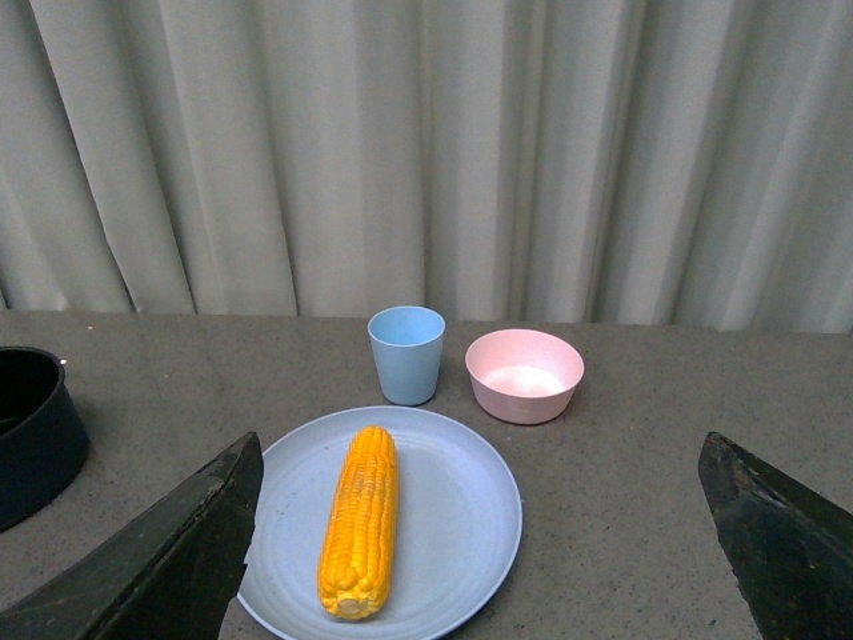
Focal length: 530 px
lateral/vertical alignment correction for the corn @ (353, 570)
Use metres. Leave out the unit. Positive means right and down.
(-0.055, +0.233)
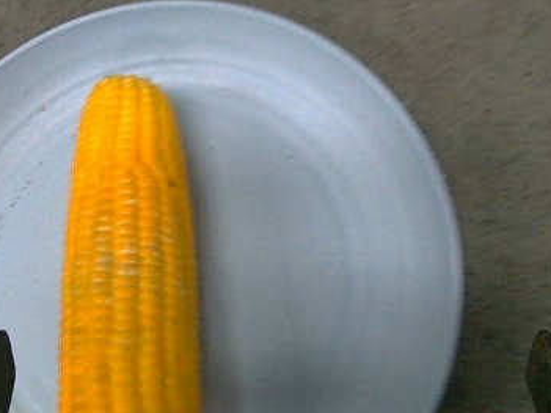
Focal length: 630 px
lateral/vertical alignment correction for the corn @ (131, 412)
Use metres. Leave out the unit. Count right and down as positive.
(-0.032, +0.082)
